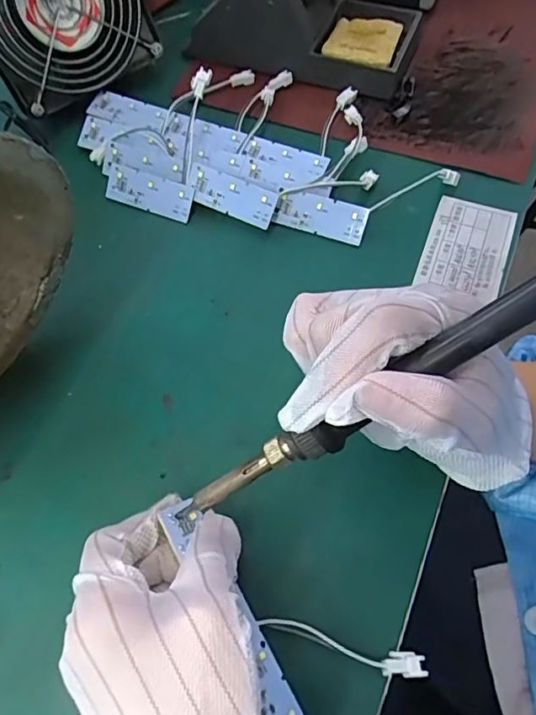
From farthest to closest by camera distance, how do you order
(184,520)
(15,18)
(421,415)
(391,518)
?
(15,18)
(391,518)
(184,520)
(421,415)

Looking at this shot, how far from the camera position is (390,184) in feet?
1.181

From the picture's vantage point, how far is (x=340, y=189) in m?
0.351

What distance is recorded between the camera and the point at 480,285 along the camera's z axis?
33.4cm

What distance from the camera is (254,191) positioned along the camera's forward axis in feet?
1.137

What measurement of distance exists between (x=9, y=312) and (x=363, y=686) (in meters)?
0.265

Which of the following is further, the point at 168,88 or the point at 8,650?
the point at 168,88

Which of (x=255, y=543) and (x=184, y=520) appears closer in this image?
(x=184, y=520)

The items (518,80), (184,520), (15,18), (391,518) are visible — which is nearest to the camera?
(184,520)

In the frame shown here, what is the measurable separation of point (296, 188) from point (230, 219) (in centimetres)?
4.9

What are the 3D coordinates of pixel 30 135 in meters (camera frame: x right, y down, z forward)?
(-0.176, -0.165, 0.382)

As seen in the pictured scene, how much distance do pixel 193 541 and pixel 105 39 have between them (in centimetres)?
36.4

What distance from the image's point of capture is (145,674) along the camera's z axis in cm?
18.4

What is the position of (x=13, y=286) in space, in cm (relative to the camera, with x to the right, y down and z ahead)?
(-14.7, -4.1, 30.1)

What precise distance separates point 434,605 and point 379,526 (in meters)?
0.236

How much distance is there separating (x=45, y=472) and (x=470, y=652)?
36.2cm

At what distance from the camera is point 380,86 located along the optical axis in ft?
1.306

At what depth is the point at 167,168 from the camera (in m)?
0.368

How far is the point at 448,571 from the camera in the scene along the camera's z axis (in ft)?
1.494

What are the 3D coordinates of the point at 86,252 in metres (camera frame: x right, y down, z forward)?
(-0.124, -0.072, 0.354)

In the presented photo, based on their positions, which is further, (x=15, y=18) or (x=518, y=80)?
(x=518, y=80)

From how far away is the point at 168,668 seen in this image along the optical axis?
184mm

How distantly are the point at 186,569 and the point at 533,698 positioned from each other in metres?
0.299
